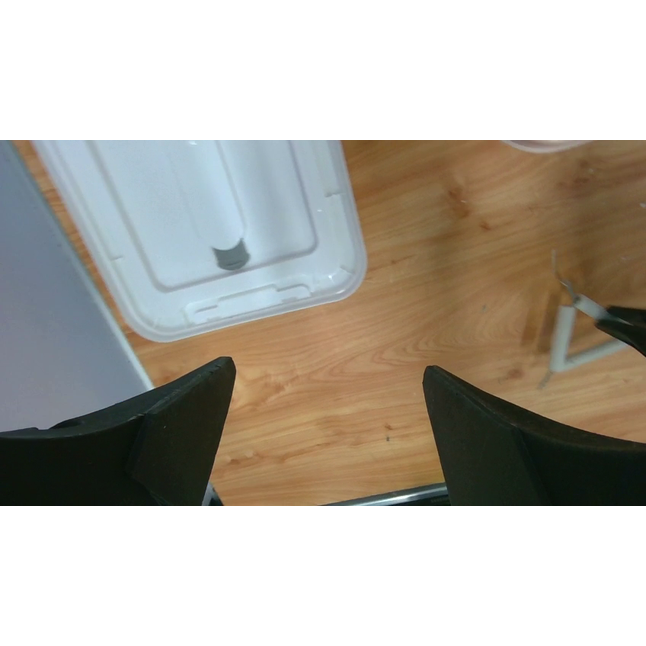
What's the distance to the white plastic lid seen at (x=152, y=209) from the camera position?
~0.270 m.
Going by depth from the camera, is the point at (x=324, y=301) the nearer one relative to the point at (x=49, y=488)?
No.
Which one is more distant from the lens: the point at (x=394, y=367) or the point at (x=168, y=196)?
The point at (x=394, y=367).
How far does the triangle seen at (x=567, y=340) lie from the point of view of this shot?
~0.289 m.
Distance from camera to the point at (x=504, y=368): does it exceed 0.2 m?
Yes.
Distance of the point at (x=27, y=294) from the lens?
~0.278 m.
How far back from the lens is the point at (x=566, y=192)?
~0.248 m.
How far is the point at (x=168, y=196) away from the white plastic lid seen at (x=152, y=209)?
~0.018 m.
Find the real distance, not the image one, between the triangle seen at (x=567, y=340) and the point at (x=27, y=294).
~0.472 m.
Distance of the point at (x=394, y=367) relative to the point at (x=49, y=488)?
~0.279 m.
